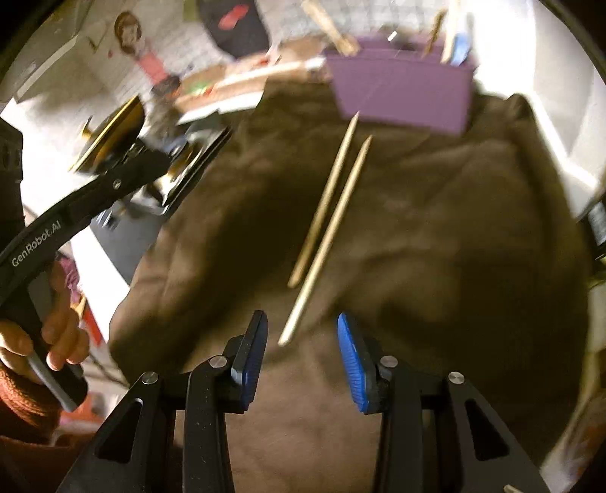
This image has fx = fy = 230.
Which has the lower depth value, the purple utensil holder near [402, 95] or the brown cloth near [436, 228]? brown cloth
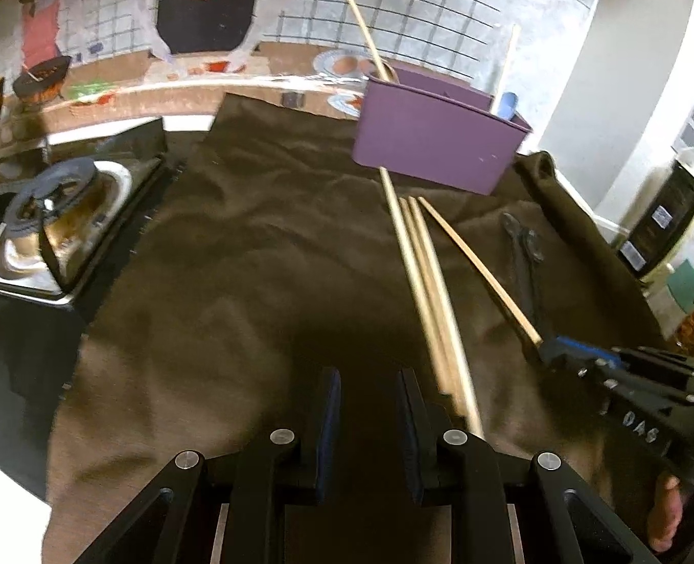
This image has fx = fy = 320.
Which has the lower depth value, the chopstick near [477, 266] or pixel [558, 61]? chopstick near [477, 266]
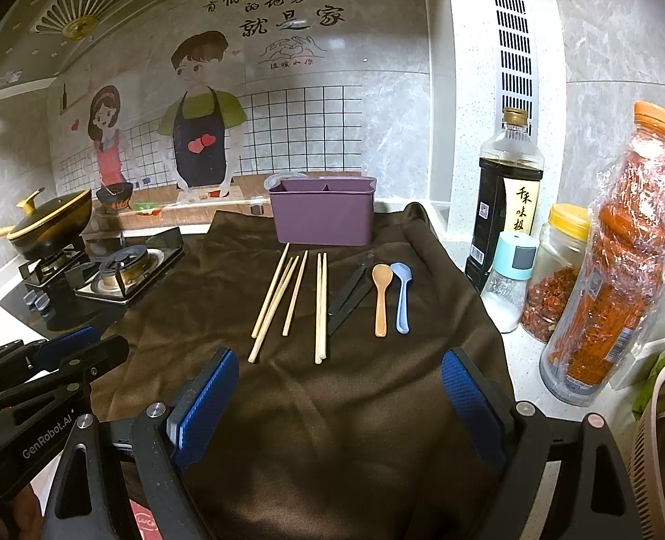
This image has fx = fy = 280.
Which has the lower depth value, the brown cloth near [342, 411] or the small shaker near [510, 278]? brown cloth
